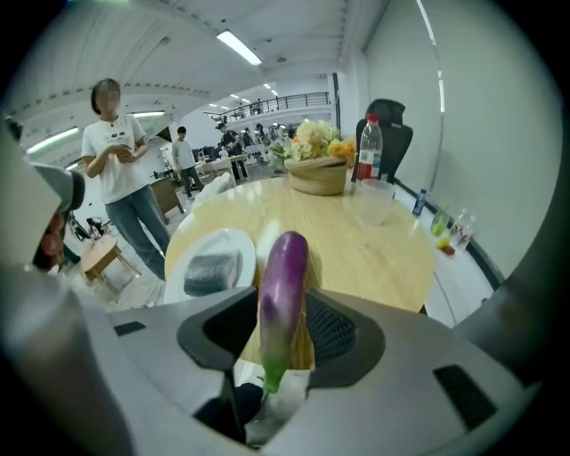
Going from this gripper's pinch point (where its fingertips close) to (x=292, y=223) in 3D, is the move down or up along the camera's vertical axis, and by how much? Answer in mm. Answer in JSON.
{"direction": "up", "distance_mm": 53}

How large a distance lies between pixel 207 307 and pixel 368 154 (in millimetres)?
458

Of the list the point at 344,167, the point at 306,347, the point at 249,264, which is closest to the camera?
the point at 306,347

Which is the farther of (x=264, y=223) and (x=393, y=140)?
(x=393, y=140)

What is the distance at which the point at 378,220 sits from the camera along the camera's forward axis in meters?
0.240

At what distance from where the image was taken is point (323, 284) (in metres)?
0.152

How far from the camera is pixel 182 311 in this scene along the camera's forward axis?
0.171 feet

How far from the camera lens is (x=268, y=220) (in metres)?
0.286

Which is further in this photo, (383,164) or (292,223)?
(383,164)

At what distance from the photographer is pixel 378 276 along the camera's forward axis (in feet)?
0.489

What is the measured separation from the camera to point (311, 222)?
268 millimetres

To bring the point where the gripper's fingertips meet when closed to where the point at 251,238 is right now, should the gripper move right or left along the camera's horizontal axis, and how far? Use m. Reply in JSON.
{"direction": "left", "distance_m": 0.051}

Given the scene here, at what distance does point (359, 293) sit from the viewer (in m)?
0.136

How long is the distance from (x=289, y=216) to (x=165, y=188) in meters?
2.798

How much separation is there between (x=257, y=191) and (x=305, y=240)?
32.1 centimetres

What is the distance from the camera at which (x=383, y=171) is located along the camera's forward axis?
0.855 m

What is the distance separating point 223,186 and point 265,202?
1.581m

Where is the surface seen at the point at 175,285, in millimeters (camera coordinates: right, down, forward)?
(-153, 87, 151)

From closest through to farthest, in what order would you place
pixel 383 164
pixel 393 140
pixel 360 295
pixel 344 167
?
pixel 360 295
pixel 344 167
pixel 393 140
pixel 383 164

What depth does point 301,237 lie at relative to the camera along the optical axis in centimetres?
16.9

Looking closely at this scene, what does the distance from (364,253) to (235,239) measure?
0.210 metres

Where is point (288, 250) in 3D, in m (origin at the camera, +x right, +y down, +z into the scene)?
(0.005, 0.030, 0.150)

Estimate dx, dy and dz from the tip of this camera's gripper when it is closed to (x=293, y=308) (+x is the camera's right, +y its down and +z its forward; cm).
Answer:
(1.6, 2.7, 0.8)

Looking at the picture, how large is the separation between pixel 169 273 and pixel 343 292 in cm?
25.7

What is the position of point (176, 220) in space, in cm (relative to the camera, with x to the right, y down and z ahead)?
(-195.6, -6.7, 207.9)

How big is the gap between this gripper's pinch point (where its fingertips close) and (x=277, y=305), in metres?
0.025
